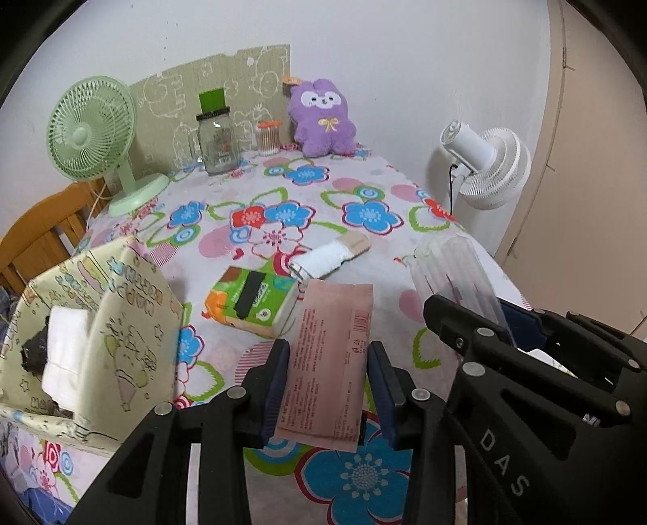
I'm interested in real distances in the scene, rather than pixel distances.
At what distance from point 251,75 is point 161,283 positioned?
551 millimetres

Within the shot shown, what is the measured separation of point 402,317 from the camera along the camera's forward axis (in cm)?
21.2

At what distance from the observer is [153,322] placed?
15.5 cm

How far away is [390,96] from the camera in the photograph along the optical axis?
1.756ft

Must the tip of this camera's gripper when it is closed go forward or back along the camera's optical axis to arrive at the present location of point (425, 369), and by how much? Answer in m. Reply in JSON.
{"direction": "forward", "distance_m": 0.047}

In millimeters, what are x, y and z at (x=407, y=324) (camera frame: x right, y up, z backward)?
(71, -37, -207)

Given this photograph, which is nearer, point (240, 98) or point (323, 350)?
point (323, 350)

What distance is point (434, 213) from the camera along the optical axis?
0.330m

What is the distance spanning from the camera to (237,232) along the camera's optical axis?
30.6 centimetres

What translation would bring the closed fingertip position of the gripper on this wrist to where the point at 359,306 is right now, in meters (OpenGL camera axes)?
(0.018, 0.022, -0.004)

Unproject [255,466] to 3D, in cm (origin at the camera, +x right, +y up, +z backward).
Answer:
(-4.8, -12.5, -13.0)

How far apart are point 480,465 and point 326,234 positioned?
0.277m

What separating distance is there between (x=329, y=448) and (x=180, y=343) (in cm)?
16.8

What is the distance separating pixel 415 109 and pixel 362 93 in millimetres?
180

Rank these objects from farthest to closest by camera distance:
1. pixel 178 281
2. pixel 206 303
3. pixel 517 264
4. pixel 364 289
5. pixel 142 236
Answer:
pixel 517 264
pixel 142 236
pixel 178 281
pixel 206 303
pixel 364 289

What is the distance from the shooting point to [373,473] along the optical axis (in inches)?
4.99

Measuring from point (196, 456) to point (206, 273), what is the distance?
7.51 inches

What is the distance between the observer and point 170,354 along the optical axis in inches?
6.68

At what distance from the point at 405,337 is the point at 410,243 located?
0.419ft

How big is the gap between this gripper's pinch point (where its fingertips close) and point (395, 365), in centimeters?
8.1

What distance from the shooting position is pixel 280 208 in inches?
13.35

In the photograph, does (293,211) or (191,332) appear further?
(293,211)

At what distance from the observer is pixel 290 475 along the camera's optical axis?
4.99 inches

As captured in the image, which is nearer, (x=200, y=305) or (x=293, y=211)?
(x=200, y=305)

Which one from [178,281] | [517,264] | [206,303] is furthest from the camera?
[517,264]

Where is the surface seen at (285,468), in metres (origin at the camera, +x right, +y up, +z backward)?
(-0.027, -0.124, -0.131)

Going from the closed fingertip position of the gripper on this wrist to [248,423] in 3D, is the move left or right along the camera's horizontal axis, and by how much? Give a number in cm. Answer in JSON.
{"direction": "left", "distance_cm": 2.4}
